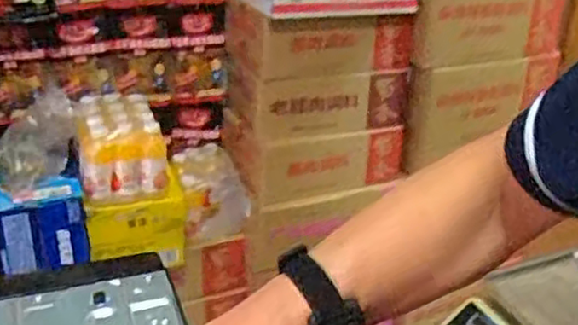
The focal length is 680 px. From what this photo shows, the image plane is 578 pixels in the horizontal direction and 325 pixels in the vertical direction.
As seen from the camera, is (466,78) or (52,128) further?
(466,78)

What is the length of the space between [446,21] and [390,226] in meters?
1.178

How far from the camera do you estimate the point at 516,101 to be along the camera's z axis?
1679 mm

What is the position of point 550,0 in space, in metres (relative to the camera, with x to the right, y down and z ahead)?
(0.661, -0.409, 1.663)

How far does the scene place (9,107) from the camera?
1.519m

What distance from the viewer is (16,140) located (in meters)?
1.347

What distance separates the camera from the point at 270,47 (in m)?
1.433

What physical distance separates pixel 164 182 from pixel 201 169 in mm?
121

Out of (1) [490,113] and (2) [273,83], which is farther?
(1) [490,113]

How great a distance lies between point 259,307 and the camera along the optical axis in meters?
0.430

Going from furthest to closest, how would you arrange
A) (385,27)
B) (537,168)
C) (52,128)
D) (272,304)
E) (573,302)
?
(385,27) → (52,128) → (573,302) → (272,304) → (537,168)

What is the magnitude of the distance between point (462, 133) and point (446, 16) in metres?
0.319

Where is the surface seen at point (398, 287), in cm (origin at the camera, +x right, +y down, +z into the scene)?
(7.0, 7.9, 43.3)

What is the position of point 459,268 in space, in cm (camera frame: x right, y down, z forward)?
(11.1, 6.8, 44.0)

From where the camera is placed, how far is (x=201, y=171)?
152.9 cm

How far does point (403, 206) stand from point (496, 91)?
4.335 ft

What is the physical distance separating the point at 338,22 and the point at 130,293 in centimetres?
105.1

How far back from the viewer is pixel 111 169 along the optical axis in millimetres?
1369

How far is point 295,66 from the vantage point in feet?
4.824

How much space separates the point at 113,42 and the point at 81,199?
0.375 metres

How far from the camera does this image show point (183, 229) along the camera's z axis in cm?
148.4

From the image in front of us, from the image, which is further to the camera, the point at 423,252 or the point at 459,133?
the point at 459,133

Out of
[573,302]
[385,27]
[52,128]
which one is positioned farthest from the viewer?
[385,27]
